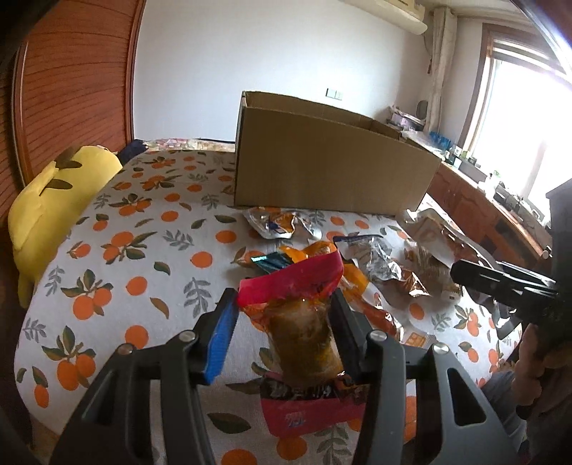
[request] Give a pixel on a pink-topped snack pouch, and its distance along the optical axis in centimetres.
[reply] [302, 322], 9.3 centimeters
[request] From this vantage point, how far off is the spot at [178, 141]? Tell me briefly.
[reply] Roughly 105.6 centimeters from the viewpoint.
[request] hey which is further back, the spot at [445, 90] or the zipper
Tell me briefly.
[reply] I can't spot any zipper.
